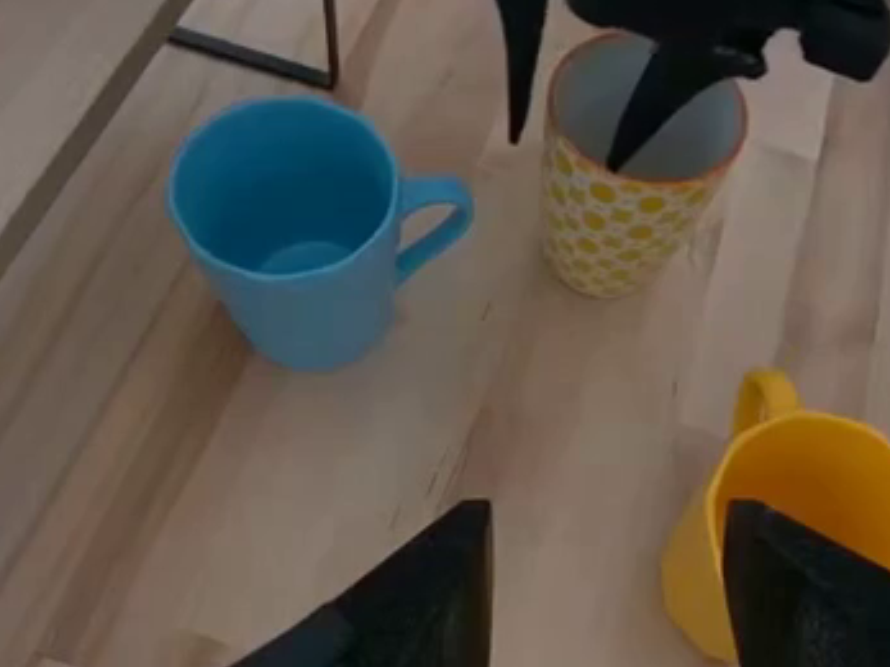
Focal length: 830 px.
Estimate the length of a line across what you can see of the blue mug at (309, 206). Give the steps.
Actual span ≈ 9.2 cm
Opposite edges: (229, 307), (373, 126)
Span in the image = √((373 - 229)² + (307 - 126)²) = 231 px
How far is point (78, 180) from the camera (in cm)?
41.3
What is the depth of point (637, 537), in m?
0.380
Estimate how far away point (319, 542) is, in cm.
35.9
